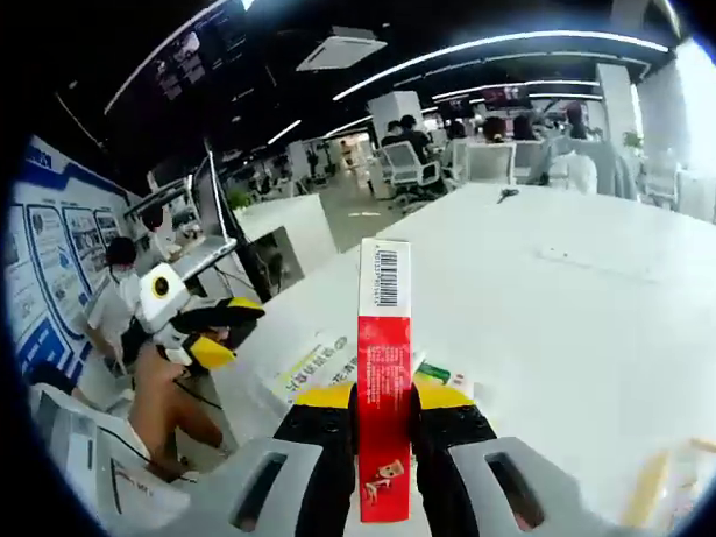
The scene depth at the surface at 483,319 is 31.7 cm.
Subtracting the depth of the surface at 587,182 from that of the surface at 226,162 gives 360.0 cm.
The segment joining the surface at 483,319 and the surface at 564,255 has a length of 26.1 cm.
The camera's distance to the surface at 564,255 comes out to 37.2 cm.
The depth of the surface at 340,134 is 499.7 cm.
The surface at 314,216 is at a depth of 206.0 cm.
